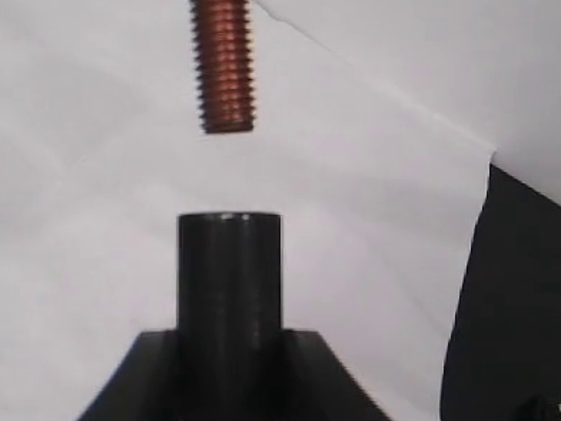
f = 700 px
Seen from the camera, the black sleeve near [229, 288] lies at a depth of 4.5 inches.
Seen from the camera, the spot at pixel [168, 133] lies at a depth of 22.2 inches.
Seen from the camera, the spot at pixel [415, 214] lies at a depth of 24.9 inches.
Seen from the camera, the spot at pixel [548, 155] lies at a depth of 28.6 inches.
